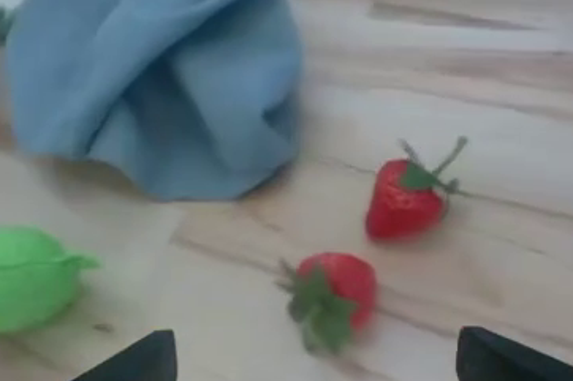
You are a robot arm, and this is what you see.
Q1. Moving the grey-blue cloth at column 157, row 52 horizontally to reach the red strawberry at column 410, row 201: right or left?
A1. right

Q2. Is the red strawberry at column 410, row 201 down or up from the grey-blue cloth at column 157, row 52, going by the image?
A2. down

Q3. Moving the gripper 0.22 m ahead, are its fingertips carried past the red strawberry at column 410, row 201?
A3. yep

